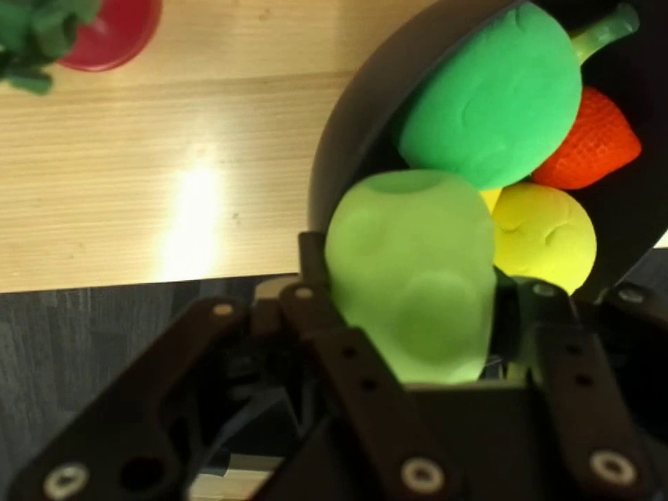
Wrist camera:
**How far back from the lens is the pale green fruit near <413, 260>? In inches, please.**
5.3 inches

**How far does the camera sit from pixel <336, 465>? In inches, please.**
3.1 inches

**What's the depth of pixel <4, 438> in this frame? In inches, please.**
80.4 inches

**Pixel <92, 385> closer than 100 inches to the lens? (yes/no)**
Yes

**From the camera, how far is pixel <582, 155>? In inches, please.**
8.5 inches

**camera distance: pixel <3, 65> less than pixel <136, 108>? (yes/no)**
Yes

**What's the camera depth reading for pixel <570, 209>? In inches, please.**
8.5 inches

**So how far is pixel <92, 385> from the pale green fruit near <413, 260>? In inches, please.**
78.3 inches

